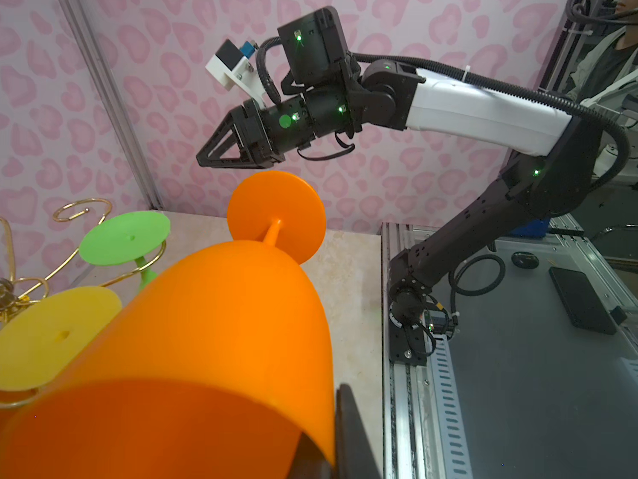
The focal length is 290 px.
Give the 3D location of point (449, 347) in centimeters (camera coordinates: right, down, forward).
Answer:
(26.3, 20.1, 56.4)

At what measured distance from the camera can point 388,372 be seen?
531 millimetres

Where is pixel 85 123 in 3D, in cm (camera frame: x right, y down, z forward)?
(-56.0, -26.2, 71.0)

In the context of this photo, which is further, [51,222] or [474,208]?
[51,222]

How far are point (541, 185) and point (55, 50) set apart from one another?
36.70 inches

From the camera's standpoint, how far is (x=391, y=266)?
547mm

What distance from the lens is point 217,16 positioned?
0.63 meters

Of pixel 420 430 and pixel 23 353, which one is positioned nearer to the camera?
pixel 23 353

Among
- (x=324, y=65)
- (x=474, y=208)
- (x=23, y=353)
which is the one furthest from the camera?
(x=474, y=208)

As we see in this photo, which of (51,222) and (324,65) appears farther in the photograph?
(51,222)

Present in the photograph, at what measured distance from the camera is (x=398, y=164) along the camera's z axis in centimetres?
75.0

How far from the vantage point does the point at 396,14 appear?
1.865 feet

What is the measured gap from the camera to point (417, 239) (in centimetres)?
79.9

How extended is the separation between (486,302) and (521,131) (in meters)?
0.44

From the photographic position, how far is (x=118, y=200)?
82.7cm

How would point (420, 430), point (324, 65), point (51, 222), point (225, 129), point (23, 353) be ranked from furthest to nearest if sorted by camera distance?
1. point (51, 222)
2. point (420, 430)
3. point (225, 129)
4. point (324, 65)
5. point (23, 353)

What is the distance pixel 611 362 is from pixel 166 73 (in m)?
1.13

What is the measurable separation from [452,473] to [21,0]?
3.550ft

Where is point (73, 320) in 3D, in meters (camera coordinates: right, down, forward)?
(-0.176, 0.054, 0.214)

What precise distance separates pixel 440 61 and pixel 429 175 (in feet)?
0.83

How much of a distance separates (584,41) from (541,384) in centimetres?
59.0

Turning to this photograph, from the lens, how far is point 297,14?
0.60 metres

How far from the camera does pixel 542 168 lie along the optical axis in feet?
1.06
